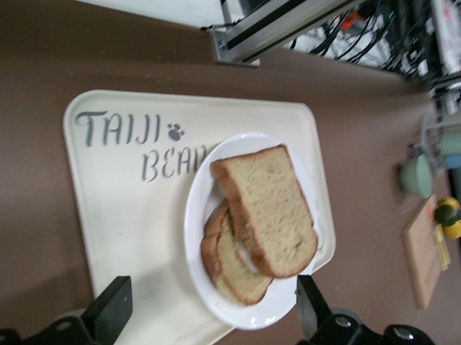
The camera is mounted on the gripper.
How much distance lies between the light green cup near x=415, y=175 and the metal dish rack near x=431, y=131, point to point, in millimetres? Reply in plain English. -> 393 mm
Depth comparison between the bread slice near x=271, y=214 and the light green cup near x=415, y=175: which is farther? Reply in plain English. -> The light green cup.
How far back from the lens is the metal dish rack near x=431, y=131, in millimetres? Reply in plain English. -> I'd estimate 1013 mm.
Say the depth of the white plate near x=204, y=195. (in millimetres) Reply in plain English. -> Around 292 mm.
